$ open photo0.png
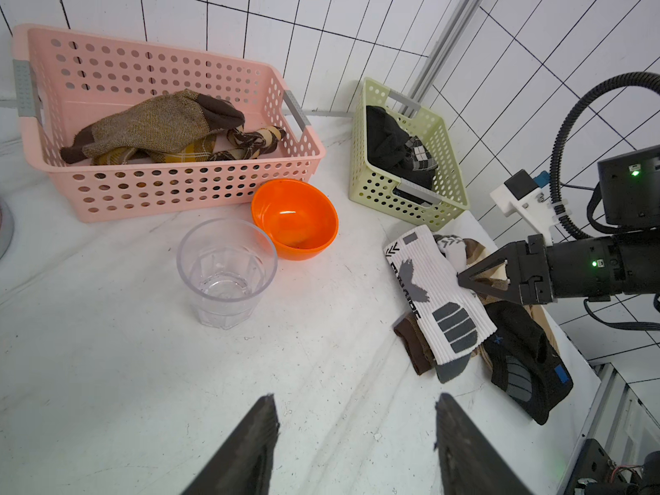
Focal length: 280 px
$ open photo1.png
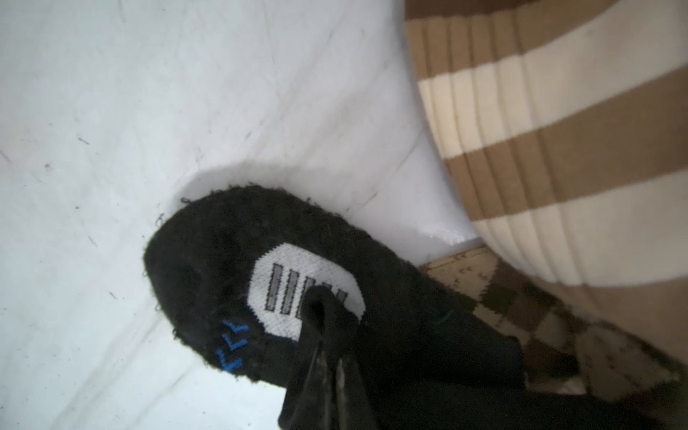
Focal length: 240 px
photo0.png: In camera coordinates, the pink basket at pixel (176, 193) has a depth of 33.5 centimeters.
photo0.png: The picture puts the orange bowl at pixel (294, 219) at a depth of 39.7 centimeters.
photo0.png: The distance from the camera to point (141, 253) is 31.3 centimeters.
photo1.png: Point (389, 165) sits 9.4 centimeters from the camera.
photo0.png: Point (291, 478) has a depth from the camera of 26.0 centimeters.
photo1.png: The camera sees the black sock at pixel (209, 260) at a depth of 9.8 centimeters.
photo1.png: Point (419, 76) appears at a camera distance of 7.7 centimeters.
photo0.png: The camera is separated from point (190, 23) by 40.8 centimeters.
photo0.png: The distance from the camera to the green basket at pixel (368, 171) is 43.5 centimeters.
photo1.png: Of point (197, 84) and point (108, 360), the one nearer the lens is point (197, 84).
